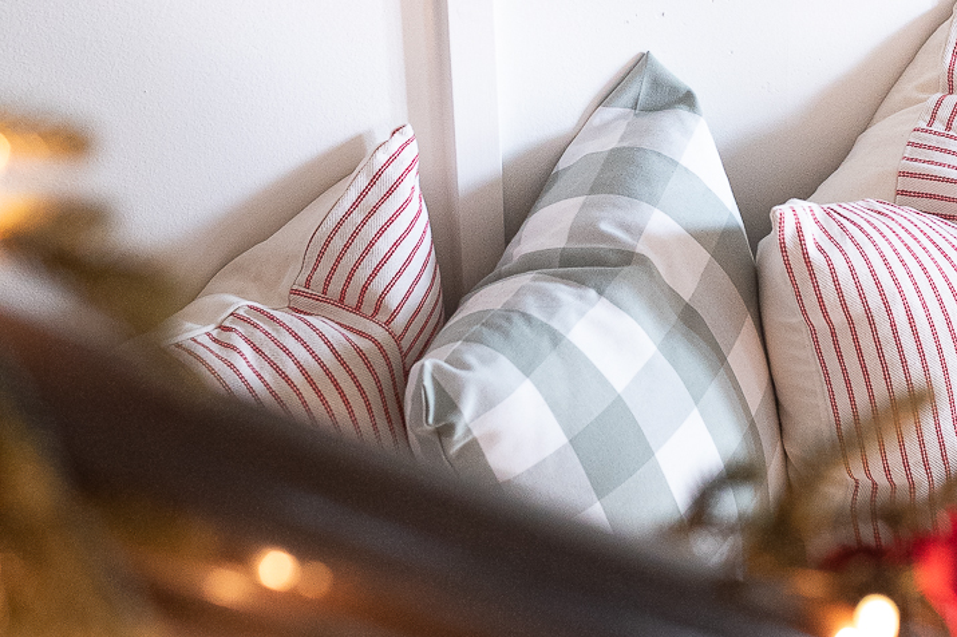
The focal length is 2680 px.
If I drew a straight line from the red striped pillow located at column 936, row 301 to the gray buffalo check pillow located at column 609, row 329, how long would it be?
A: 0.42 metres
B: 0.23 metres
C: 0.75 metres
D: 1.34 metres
B
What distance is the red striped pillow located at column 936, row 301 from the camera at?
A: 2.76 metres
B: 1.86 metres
B
